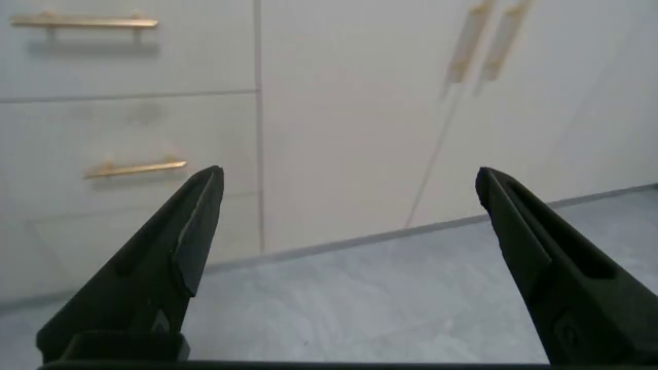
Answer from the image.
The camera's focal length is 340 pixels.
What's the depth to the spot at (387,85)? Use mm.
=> 625mm.
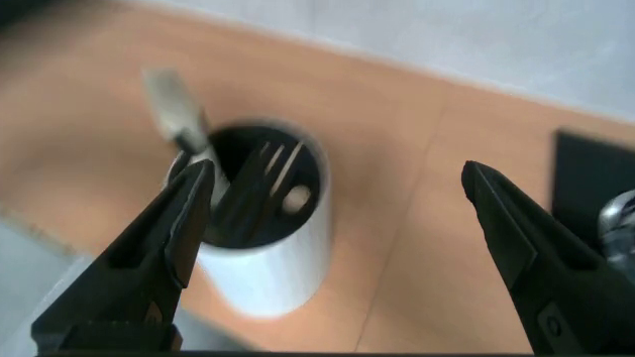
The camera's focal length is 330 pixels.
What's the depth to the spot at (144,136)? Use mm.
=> 581mm.
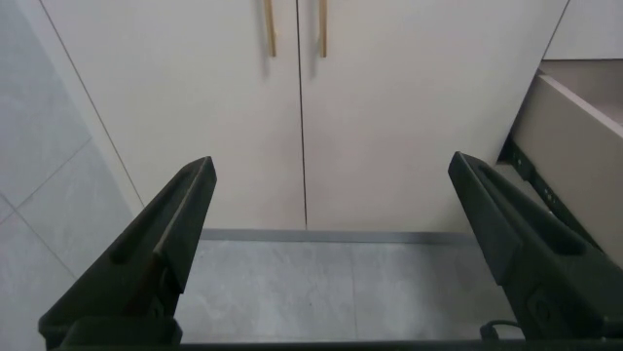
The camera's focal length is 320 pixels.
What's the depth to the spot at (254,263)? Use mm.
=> 845mm.
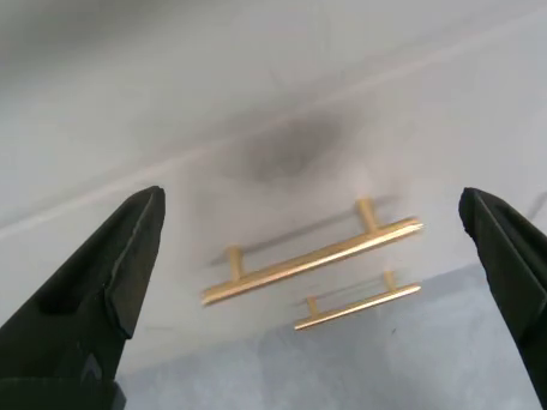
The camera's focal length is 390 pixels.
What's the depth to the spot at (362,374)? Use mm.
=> 587mm.
